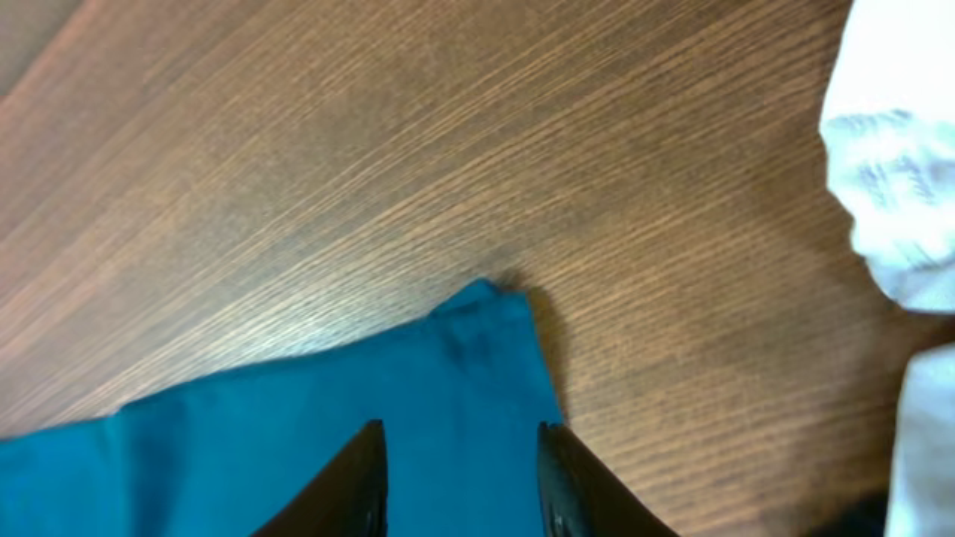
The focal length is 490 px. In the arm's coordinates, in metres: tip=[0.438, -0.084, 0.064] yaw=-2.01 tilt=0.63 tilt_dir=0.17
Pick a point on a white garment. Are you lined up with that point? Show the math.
White garment: at (887, 127)
Going straight down, the gripper lands at: (560, 385)
Offset right in the picture ≈ 0.089 m
Offset up in the picture ≈ 0.073 m
Picture right, in the arm's axes = (cos(yaw), sin(yaw)) = (cos(-2.01), sin(-2.01)) = (-0.425, -0.905)
Picture up, in the arm's axes = (-sin(yaw), cos(yaw)) = (0.905, -0.425)
Move = offset right * picture right + offset up * picture up = 0.089 * (-0.425, -0.905) + 0.073 * (0.905, -0.425) = (0.028, -0.112) m
Target = tip + move = (0.438, -0.084) + (0.028, -0.112) = (0.466, -0.196) m
Length of the move = sqrt(0.028^2 + (-0.112)^2) = 0.115 m
Lined up (within 0.02 m)? 0.115 >= 0.02, so no
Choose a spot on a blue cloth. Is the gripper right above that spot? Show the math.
Blue cloth: at (187, 467)
Going straight down, the gripper lands at: (560, 385)
Offset right in the picture ≈ -0.189 m
Offset up in the picture ≈ -0.054 m
Picture right, in the arm's axes = (cos(yaw), sin(yaw)) = (cos(-2.01), sin(-2.01)) = (-0.425, -0.905)
Picture up, in the arm's axes = (-sin(yaw), cos(yaw)) = (0.905, -0.425)
Move = offset right * picture right + offset up * picture up = -0.189 * (-0.425, -0.905) + (-0.054) * (0.905, -0.425) = (0.031, 0.194) m
Target = tip + move = (0.438, -0.084) + (0.031, 0.194) = (0.469, 0.110) m
Length of the move = sqrt(0.031^2 + 0.194^2) = 0.196 m
Lined up (within 0.02 m)? 0.196 >= 0.02, so no
